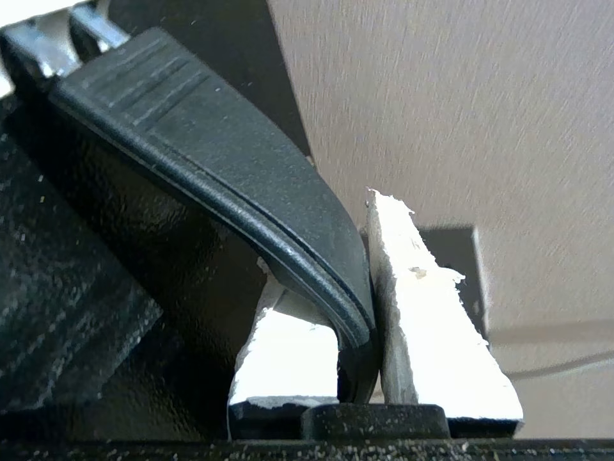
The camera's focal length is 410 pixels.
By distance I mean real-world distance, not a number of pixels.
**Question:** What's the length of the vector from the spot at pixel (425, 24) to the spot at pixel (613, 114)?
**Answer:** 11.6 cm.

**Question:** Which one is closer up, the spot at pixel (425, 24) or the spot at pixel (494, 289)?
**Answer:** The spot at pixel (425, 24).

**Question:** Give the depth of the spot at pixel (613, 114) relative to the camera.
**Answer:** 22.5 cm.

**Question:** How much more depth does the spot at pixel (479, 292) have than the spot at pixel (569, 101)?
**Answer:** 11.3 cm.

